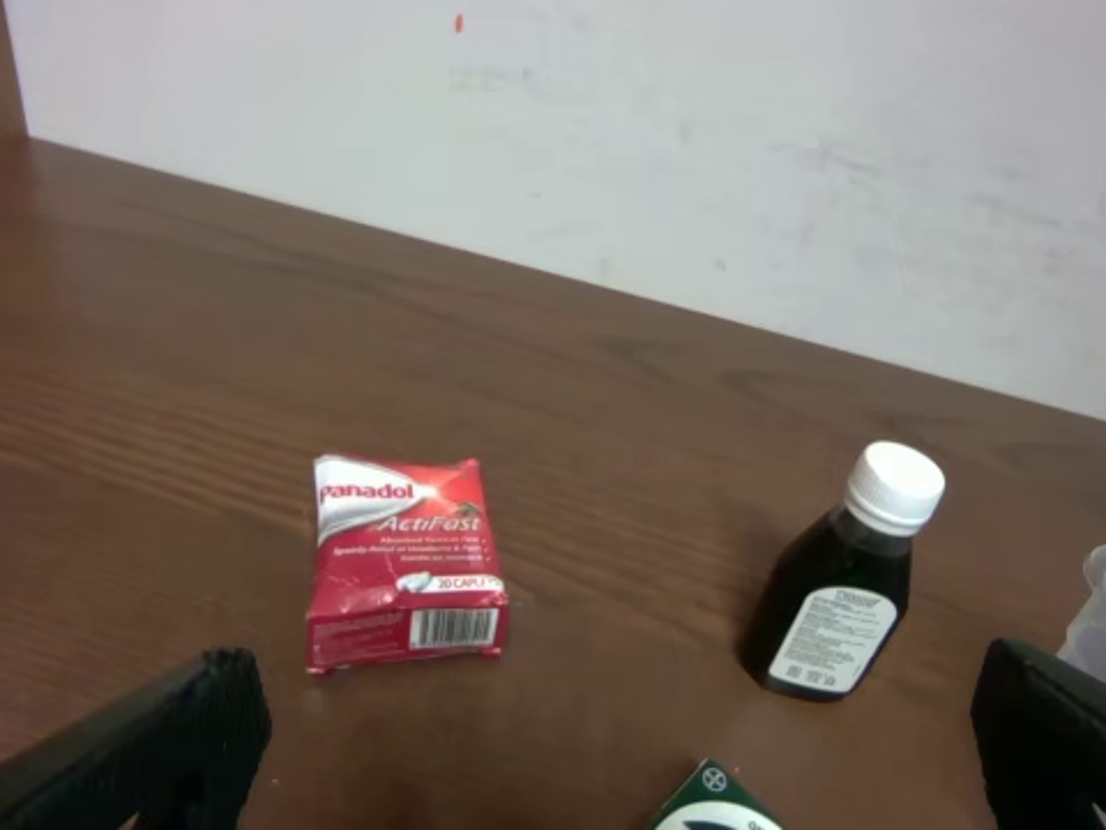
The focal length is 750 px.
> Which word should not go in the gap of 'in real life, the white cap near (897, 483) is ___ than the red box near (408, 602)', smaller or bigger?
bigger
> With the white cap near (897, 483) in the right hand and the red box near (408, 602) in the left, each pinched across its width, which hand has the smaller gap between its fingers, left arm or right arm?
right arm
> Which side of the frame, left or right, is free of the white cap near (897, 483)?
left
